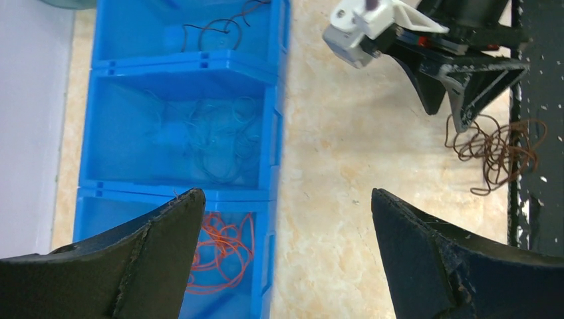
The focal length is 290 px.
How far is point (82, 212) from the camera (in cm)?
35.3
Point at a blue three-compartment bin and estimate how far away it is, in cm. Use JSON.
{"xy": [185, 121], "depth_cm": 44.7}
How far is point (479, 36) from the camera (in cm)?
20.2
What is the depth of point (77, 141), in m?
0.517
